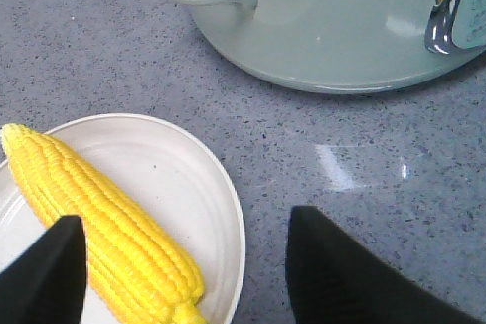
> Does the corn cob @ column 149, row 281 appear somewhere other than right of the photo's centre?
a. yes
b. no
a
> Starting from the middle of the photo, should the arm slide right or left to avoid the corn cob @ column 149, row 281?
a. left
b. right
b
